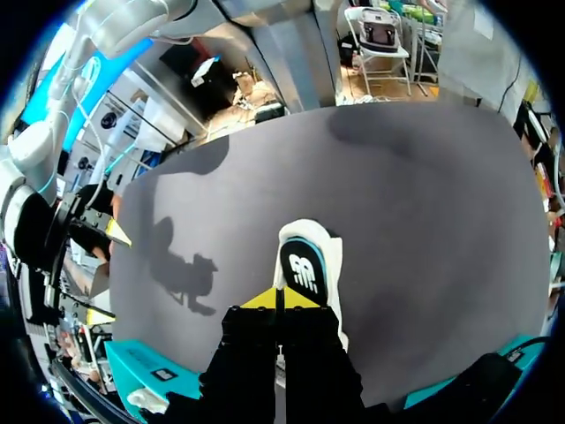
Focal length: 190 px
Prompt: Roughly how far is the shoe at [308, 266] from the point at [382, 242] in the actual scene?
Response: 0.147 m

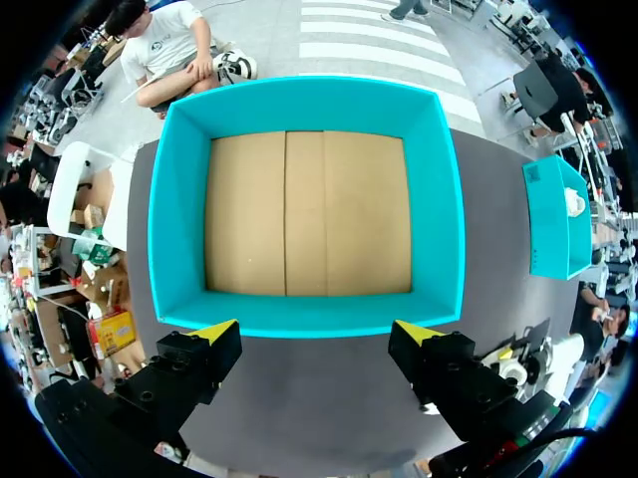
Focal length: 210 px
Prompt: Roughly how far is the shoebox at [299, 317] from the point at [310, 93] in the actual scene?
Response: 0.287 m

